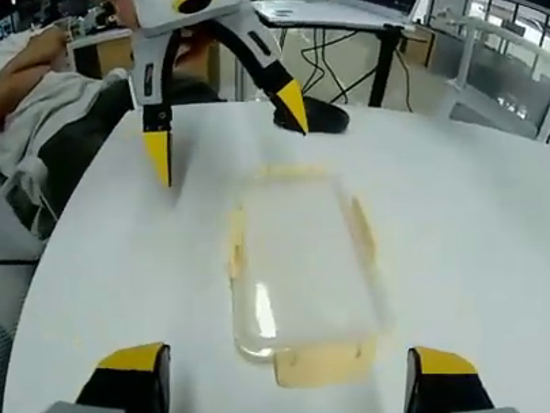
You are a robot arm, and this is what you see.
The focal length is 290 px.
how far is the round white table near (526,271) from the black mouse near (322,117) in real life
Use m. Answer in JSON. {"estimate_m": 0.318}
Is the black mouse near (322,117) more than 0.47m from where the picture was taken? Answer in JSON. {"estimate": false}
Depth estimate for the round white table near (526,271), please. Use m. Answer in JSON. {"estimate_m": 0.214}
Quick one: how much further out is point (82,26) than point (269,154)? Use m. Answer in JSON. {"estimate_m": 2.335}
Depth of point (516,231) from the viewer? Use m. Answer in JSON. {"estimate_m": 0.256}
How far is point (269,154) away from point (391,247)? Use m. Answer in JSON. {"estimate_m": 0.173}
